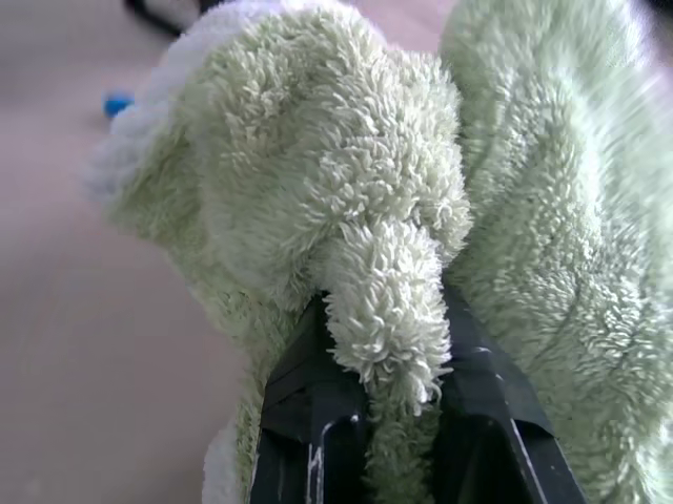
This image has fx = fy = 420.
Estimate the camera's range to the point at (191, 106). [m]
0.071 meters.

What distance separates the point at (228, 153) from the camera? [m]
0.071 meters.

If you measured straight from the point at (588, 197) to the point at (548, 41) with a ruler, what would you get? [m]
0.033 meters.

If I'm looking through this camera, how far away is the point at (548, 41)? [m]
0.081 meters.

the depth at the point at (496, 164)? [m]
0.080 meters.

